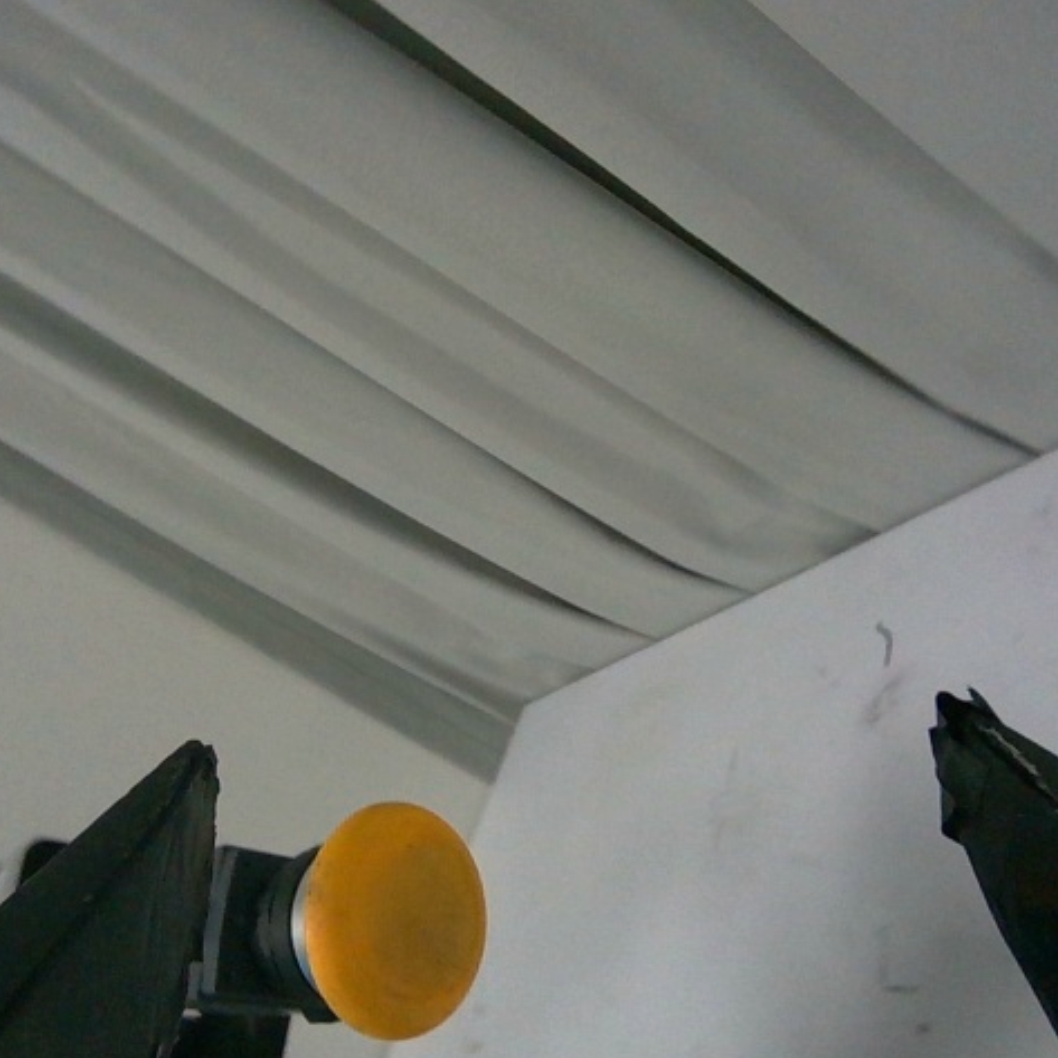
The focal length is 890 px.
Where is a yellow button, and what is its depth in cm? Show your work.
Location: (392, 920)
Edge pixels: (303, 921), (484, 921)
Span in pixels = 484 − 303 = 181 px
Real span ≈ 3.3 cm
Depth = focal length × real span / span in pixels = 890 × 3.3 / 181 = 16.2 cm
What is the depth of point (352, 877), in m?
0.154
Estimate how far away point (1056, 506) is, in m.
0.437
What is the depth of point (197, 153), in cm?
45.0
